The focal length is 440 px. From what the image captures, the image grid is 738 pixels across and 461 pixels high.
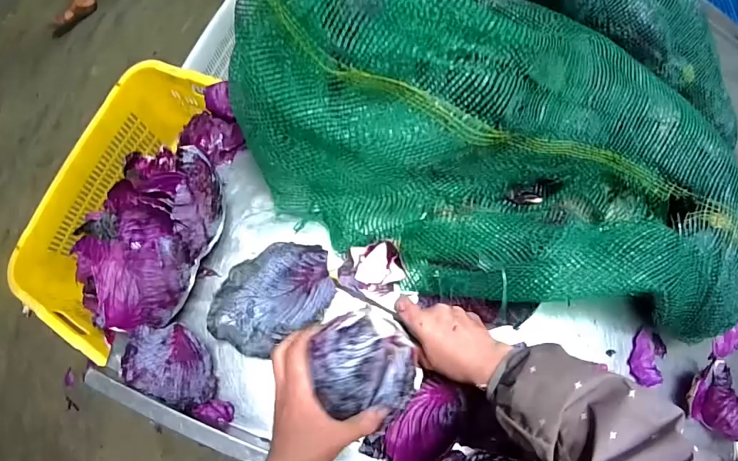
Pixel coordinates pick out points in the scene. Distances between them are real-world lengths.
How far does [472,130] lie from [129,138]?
2.788ft

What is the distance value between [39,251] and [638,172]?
1.089 metres

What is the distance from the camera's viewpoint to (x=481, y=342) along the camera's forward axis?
0.384 metres

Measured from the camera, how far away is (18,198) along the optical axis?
135.0cm

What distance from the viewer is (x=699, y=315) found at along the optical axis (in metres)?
0.390

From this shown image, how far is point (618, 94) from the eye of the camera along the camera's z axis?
428 millimetres

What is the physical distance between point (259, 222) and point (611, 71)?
0.460 m

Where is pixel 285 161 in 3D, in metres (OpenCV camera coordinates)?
(-0.081, -0.070, 0.427)

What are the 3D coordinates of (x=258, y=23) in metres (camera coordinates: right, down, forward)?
(-0.085, -0.180, 0.334)

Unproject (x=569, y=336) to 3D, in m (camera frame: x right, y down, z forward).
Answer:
(0.243, 0.116, 0.473)

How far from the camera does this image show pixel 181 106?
99.3 cm

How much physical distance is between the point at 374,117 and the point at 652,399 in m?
0.329

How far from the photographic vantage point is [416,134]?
40.3 cm

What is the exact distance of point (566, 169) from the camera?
0.463 meters

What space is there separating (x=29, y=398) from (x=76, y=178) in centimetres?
94.3

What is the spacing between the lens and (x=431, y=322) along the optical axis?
1.354 ft

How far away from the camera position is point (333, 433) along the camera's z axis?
0.331m

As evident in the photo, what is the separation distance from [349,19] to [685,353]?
584mm
